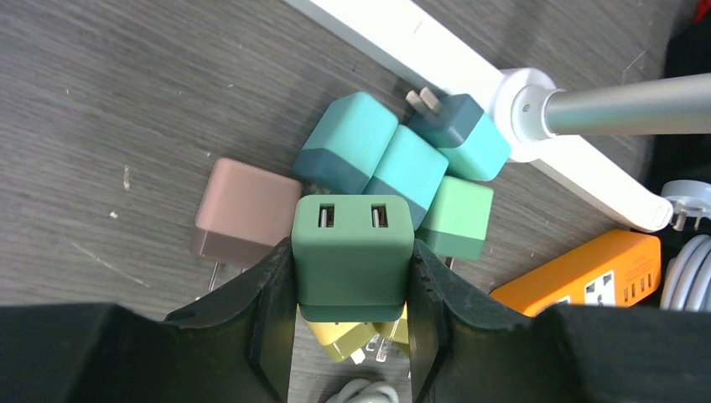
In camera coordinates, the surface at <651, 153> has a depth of 12.5 in.
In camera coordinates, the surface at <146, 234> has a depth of 6.6 in.
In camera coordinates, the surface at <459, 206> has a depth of 8.1 in.
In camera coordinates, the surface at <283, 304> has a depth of 4.5 in.
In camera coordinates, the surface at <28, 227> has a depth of 5.8 in.
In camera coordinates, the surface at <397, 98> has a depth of 8.3 in.
